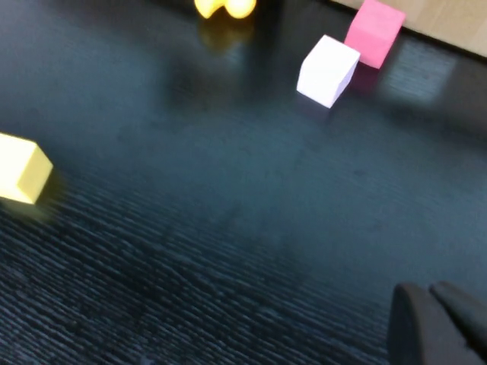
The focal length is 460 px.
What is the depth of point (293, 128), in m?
0.385
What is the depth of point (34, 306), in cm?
31.5
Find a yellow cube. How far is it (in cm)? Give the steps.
Location: (26, 169)
Edge pixels: (26, 140), (26, 202)
Apparent size = 202 - 140 = 62 px
Actual size ≈ 4.6 cm
Distance from the camera = focal length · actual size / apparent size = 460 · 4.6 / 62 = 34.1 cm
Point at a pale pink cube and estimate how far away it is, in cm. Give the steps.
Location: (376, 26)
Edge pixels: (352, 22), (393, 42)
Apparent size = √((393 - 352)² + (42 - 22)²) = 46 px
Actual size ≈ 3.8 cm
Distance from the camera = focal length · actual size / apparent size = 460 · 3.8 / 46 = 38.0 cm
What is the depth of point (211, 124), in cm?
38.3
